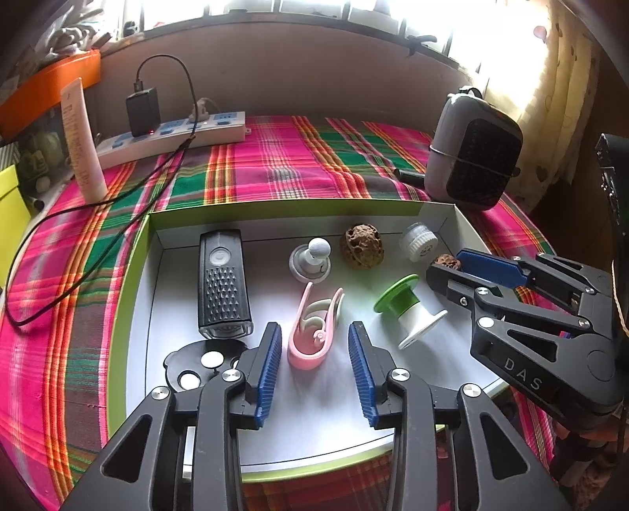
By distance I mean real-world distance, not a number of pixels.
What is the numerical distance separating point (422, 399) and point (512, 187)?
81.5 cm

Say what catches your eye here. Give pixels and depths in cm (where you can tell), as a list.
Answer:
- cream tube [82,141]
- pink clip [312,328]: 11.9 cm
- green-topped spool [405,304]: 12.9 cm
- black light [222,283]: 12.0 cm
- power strip [173,133]: 24.4 cm
- white cap [418,241]: 15.9 cm

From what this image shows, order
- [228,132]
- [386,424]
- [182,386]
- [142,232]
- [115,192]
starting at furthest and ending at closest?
[228,132] → [115,192] → [142,232] → [182,386] → [386,424]

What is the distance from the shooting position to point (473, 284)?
117 mm

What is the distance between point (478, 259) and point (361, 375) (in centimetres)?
12.1

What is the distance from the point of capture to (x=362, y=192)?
23.2cm

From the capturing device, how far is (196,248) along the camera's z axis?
15.7 centimetres

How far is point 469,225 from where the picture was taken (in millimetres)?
168

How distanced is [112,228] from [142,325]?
0.124m

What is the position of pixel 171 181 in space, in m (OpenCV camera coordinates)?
(-0.150, -0.090, 0.212)

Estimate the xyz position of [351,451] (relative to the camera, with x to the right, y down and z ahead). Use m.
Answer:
(0.018, 0.092, 0.094)

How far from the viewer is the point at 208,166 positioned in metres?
0.231

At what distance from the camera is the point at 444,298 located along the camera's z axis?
160mm

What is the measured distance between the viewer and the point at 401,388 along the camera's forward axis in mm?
72

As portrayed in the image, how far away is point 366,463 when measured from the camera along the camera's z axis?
0.296ft

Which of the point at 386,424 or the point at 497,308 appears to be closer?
the point at 386,424

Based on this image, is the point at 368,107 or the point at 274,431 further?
the point at 368,107

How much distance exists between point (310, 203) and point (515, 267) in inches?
5.67
